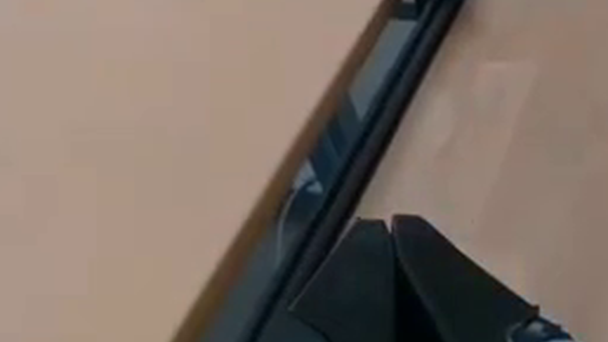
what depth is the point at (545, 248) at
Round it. 48 cm
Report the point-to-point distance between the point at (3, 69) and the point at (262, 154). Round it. 38 cm
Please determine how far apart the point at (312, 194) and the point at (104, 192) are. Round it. 18 cm
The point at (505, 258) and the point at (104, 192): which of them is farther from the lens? The point at (104, 192)
